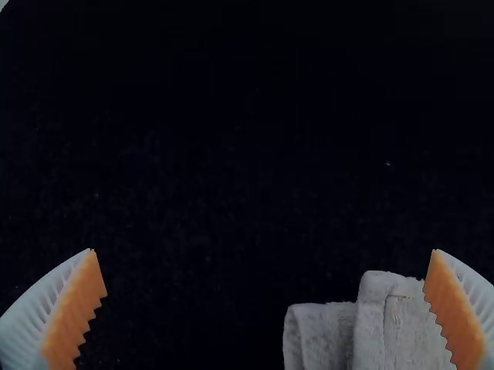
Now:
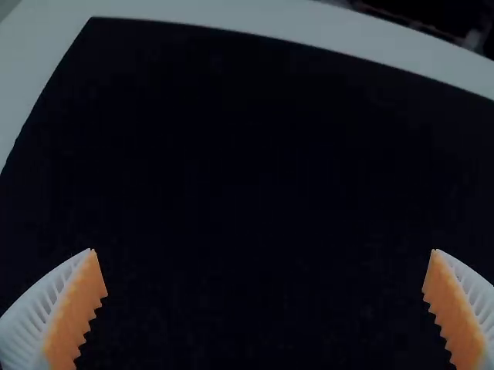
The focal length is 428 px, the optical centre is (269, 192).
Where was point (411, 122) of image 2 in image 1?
out of view
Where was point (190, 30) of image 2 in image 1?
out of view
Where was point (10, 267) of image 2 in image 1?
[23, 45]
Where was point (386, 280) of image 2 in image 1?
[484, 90]
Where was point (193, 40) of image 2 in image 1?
out of view
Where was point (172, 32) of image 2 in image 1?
out of view
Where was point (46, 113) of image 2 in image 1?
out of view
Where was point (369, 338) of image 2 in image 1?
[476, 146]
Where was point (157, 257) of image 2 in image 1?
[216, 22]
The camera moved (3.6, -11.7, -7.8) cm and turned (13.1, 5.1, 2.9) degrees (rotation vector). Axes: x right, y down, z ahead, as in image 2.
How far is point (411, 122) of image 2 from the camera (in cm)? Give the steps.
Match in image 1: out of view, so can't triangulate
Depth ≈ 67.1 cm
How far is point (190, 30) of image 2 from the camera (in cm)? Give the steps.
Match in image 1: out of view, so can't triangulate
Depth ≈ 70.0 cm
